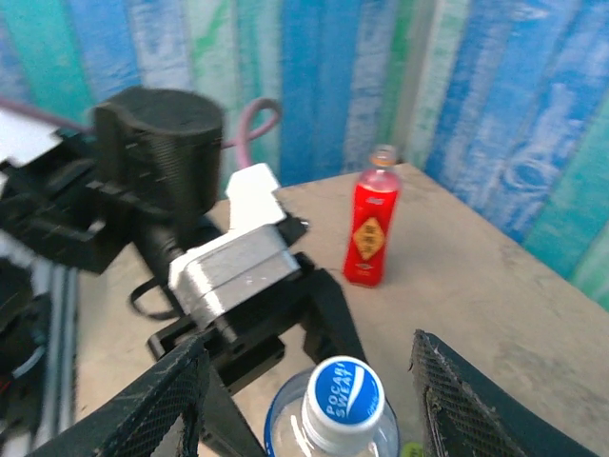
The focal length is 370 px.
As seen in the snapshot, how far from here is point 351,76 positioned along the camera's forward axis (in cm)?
76.8

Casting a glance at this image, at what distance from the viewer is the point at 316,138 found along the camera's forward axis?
0.823 metres

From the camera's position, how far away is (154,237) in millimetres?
241

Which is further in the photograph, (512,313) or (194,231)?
(512,313)

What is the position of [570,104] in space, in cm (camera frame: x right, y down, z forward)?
(40.2, -18.4, 55.7)

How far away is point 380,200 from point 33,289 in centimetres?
41.0

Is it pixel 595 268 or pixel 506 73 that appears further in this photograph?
pixel 506 73

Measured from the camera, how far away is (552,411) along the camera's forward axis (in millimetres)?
425

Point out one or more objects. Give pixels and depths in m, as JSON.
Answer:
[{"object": "cap", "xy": [345, 396], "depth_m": 0.138}, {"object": "red bottle", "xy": [373, 234], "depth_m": 0.501}]

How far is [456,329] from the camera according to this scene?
0.512 m

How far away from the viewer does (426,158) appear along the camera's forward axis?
859 millimetres

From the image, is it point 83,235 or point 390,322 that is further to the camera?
point 390,322

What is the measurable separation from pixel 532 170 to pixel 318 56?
43.8cm

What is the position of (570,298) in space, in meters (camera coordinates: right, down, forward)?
(0.407, 0.110, 0.565)

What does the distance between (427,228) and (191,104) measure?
0.562 metres

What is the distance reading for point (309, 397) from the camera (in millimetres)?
138

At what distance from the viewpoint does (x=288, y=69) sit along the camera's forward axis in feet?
2.308

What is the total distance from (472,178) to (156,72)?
0.621 meters
